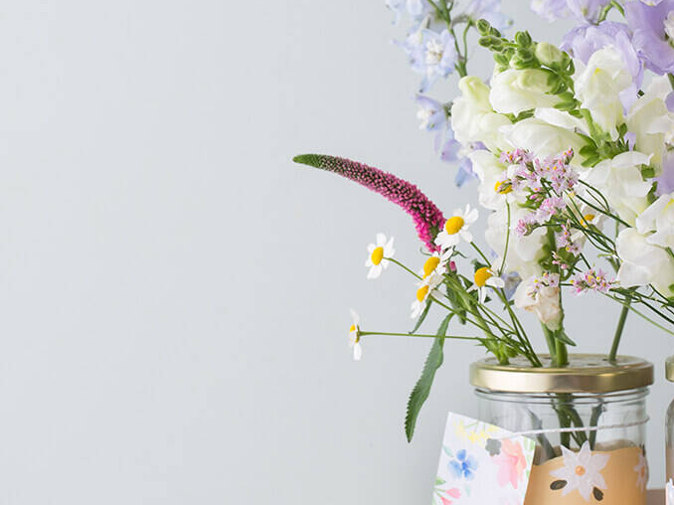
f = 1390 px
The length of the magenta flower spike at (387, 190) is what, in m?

Around 0.072 meters

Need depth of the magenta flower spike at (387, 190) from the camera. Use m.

Around 0.619 meters

